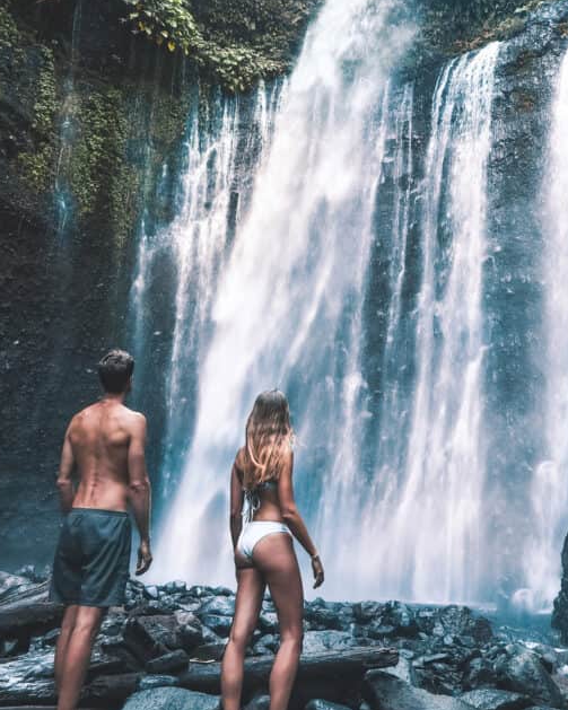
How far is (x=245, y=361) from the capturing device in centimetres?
1411

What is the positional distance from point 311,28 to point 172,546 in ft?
39.1

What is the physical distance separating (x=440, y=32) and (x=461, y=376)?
8.44 metres

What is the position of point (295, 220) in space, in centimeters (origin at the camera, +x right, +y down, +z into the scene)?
(25, -288, 1468)

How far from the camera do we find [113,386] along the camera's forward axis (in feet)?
14.1

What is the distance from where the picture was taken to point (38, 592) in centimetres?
627

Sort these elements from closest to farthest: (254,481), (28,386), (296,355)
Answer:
1. (254,481)
2. (28,386)
3. (296,355)

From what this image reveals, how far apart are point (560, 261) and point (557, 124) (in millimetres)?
2644

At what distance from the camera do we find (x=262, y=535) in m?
4.02

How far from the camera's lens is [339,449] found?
44.9 feet

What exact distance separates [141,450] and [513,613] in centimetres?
778

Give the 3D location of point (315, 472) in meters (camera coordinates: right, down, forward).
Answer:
(0.64, 2.26, 13.72)

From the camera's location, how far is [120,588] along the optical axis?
13.6 feet

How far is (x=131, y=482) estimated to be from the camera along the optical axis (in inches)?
168

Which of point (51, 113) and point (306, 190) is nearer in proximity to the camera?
point (51, 113)

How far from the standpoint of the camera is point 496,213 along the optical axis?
1286 centimetres

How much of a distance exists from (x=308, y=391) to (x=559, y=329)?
503cm

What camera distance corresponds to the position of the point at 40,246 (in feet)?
39.7

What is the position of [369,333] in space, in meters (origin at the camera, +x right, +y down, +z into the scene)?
(1.75, -0.45, 13.96)

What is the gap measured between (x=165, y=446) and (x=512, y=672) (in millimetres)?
9454

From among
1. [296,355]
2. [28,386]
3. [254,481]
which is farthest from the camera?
[296,355]

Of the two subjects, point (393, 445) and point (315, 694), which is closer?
point (315, 694)

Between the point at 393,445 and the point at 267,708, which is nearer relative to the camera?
the point at 267,708
